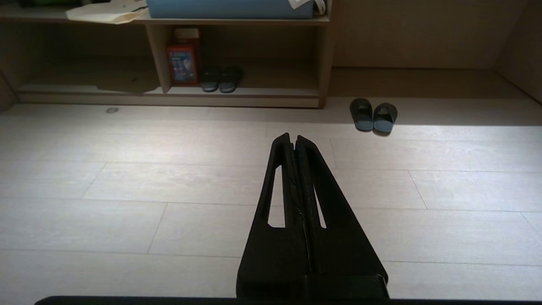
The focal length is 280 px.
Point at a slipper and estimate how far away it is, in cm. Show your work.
Location: (360, 106)
Opposite edges: (352, 116), (372, 113)
Span in the image = √((372 − 352)² + (116 − 113)²) = 20 px
Physical span ≈ 10.4 cm
Depth = focal length × physical span ÷ span in the image = 280 × 10.4 ÷ 20 = 145.6 cm
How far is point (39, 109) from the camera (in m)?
1.402
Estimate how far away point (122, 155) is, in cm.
113.7
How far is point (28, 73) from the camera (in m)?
1.475
